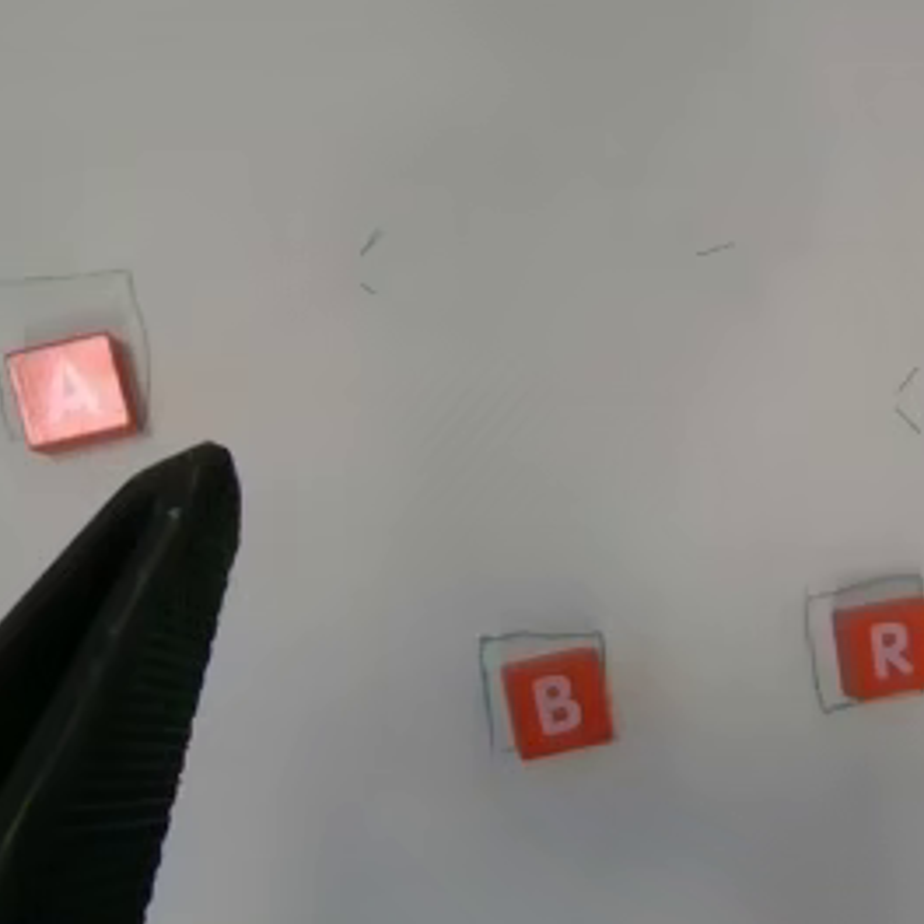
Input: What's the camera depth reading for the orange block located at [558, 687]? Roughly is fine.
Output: Roughly 0.35 metres.
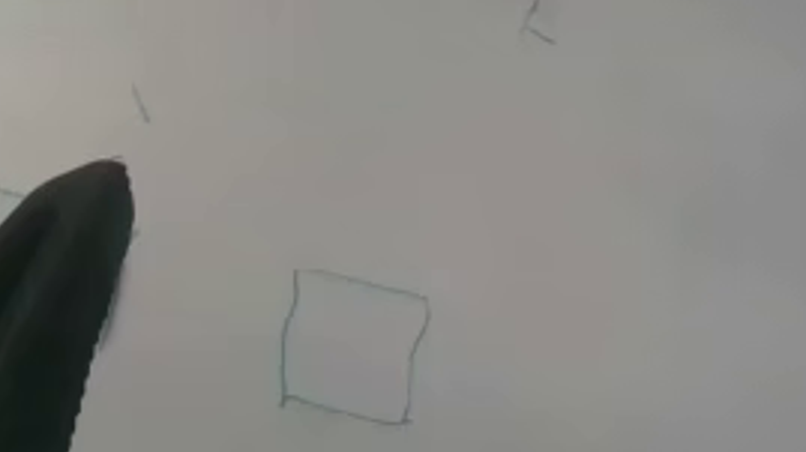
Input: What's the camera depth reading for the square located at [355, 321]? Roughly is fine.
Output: Roughly 0.35 metres.
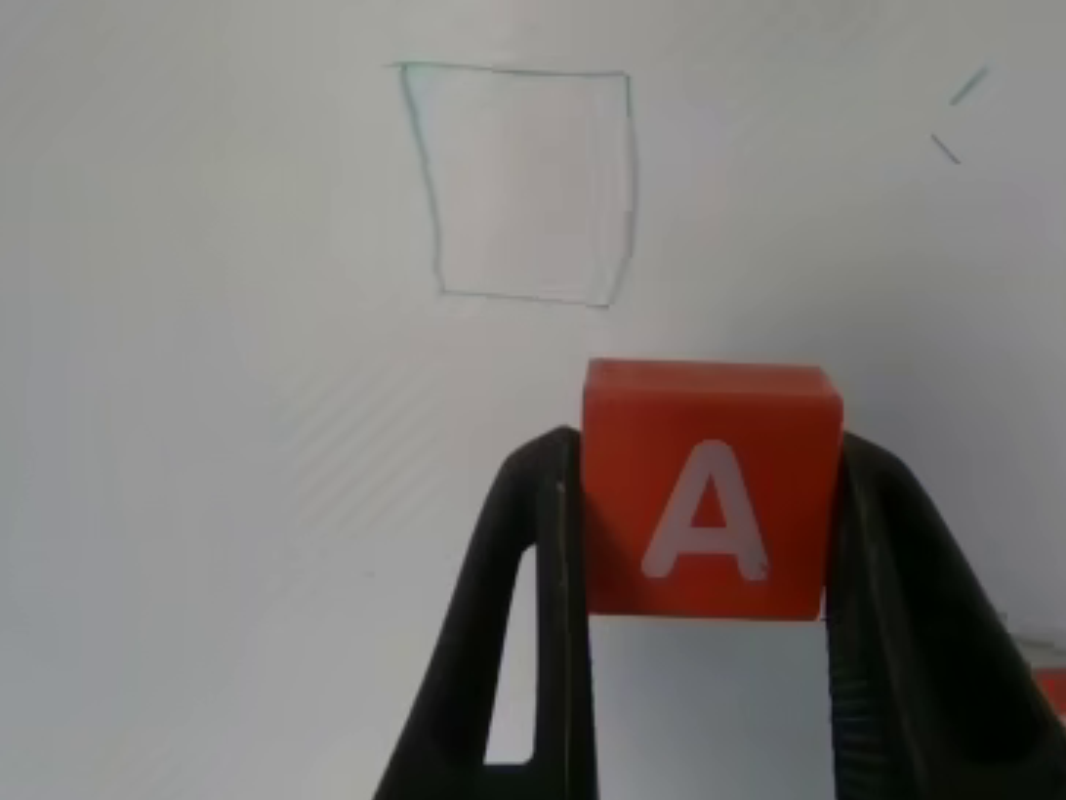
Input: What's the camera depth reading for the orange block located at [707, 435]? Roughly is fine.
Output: Roughly 0.11 metres.
